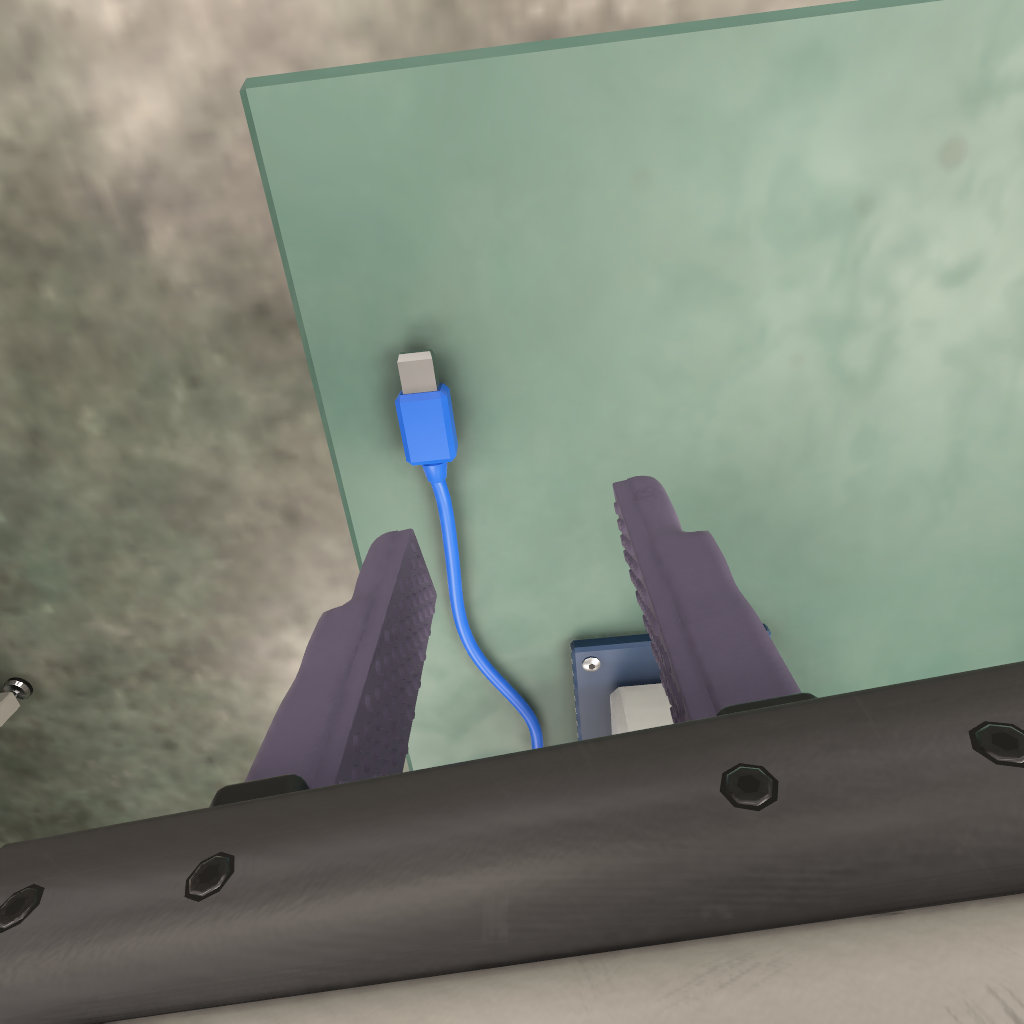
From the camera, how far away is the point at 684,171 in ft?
0.657

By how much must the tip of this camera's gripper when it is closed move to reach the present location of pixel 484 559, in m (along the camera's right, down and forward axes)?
(-0.013, 0.013, 0.110)

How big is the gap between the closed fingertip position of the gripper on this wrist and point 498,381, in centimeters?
9.4

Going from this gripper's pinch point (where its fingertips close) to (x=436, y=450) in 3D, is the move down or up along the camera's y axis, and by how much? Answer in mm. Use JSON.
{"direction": "up", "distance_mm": 29}

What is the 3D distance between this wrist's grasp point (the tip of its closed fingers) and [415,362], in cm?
9.1

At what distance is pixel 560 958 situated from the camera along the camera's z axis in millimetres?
49

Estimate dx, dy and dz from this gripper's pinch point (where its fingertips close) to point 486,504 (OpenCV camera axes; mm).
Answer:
(-12, -10, 99)

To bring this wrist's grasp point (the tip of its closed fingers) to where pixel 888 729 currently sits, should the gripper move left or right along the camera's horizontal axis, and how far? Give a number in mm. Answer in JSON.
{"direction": "right", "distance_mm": 31}

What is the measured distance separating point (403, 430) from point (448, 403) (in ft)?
0.060

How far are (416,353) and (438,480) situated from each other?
4.6 cm

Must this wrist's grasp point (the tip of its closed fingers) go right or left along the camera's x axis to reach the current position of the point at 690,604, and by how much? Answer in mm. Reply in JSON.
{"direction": "right", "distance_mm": 25}

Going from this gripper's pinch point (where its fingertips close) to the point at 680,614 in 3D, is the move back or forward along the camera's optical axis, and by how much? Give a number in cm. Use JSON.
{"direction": "back", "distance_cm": 5.5}

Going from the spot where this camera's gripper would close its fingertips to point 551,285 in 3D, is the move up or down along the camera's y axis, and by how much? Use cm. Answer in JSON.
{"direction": "up", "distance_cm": 8.3}

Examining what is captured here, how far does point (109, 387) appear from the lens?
3.485 feet

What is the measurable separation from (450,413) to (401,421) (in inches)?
0.68

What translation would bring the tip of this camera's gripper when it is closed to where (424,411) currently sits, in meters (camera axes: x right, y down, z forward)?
(-0.032, -0.041, 0.067)

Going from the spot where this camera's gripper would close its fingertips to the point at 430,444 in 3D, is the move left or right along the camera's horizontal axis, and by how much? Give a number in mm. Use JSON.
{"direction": "left", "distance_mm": 31}

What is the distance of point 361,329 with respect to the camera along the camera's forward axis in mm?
221

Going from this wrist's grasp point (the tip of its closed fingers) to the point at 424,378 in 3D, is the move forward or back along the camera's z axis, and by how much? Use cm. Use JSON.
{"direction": "forward", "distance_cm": 6.5}

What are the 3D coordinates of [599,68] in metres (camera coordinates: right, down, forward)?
(0.026, -0.130, 0.188)
